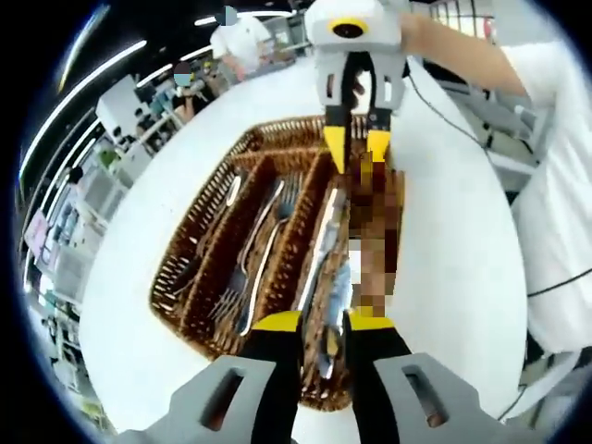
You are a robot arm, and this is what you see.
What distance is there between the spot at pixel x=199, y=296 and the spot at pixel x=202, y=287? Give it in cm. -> 1.0 centimetres
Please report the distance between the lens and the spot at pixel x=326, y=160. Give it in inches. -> 9.3 inches
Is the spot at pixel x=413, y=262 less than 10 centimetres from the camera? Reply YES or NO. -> NO
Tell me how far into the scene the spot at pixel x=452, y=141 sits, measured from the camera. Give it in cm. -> 26.1 centimetres
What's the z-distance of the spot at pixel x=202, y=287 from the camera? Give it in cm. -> 16.8 centimetres
